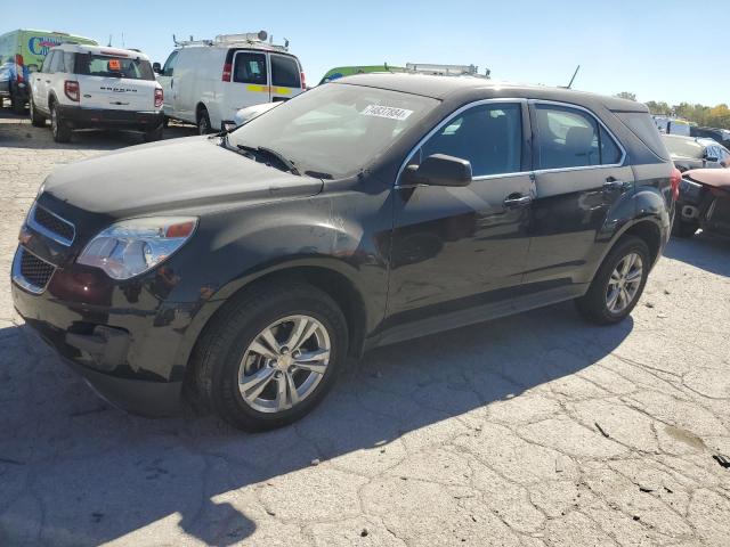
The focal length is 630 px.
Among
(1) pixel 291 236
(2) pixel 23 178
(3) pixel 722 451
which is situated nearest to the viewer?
(1) pixel 291 236

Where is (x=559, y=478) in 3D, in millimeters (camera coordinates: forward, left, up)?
(3047, -948, -998)

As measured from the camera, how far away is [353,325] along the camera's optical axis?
336 cm

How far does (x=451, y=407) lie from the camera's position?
3570 mm

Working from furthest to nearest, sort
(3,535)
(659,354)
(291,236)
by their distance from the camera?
(659,354), (291,236), (3,535)

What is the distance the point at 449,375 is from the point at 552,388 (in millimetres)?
653

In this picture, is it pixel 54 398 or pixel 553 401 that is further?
pixel 553 401

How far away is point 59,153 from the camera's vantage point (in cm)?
1076

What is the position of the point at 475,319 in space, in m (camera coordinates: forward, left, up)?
(3.88, -0.68, -0.29)

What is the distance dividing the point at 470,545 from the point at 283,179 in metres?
1.89

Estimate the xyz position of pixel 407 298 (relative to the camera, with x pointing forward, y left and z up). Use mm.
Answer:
(3430, -235, -135)

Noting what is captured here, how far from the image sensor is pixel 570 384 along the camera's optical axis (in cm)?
402

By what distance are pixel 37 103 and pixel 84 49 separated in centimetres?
290

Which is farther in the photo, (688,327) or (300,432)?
(688,327)

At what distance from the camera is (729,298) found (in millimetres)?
6305

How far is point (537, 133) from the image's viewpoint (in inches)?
159

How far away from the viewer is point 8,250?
521cm

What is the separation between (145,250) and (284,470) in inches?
46.0

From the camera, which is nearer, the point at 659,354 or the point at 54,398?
the point at 54,398

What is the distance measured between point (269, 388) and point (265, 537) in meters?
0.84

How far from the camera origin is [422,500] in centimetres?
276

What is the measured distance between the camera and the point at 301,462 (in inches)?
116

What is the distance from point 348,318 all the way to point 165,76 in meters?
13.9
